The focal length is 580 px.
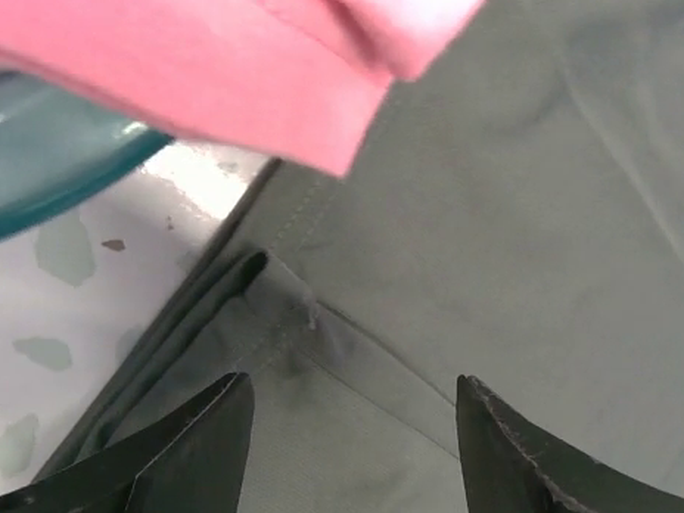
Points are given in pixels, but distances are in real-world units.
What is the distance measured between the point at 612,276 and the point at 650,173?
4.6 centimetres

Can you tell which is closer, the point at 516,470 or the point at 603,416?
the point at 516,470

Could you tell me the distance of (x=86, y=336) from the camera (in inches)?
5.95

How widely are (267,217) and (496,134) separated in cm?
8.4

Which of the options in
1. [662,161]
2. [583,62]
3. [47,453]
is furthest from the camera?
[662,161]

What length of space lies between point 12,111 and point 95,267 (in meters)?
0.09

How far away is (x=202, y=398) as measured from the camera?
4.74 inches

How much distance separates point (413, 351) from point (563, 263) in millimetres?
73

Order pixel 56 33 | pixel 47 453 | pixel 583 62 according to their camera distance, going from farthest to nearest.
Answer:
pixel 583 62 → pixel 47 453 → pixel 56 33

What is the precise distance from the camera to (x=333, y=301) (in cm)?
18.0

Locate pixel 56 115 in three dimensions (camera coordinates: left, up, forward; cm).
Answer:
(3.2, 1.6, 6.9)

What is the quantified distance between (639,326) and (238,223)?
18.9cm

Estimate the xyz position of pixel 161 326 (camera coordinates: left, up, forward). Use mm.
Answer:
(49, -19, 159)

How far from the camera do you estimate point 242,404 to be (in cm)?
13.5

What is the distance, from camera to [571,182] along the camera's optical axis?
0.701ft

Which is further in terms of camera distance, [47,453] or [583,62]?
[583,62]

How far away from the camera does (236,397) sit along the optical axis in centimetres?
13.0

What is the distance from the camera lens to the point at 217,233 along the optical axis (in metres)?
0.16

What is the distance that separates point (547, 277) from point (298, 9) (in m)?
0.17

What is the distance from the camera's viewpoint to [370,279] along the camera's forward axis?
0.604 feet

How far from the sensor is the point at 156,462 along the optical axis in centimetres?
8.7

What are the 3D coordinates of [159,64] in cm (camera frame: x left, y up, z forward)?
(2.0, 2.1, 6.5)
